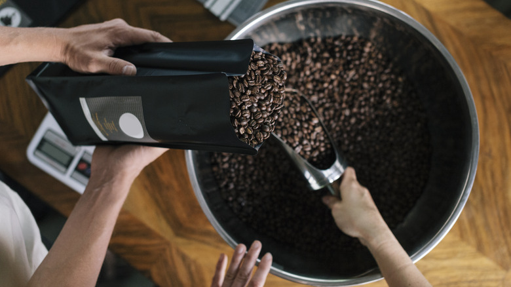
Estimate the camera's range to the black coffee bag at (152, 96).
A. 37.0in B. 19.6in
B
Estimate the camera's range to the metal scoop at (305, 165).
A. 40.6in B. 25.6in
B
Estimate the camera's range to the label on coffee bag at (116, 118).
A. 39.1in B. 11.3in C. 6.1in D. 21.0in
D
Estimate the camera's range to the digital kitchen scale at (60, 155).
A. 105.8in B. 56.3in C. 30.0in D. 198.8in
C
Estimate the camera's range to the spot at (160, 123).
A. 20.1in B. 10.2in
A
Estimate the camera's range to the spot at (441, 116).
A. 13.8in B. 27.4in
B
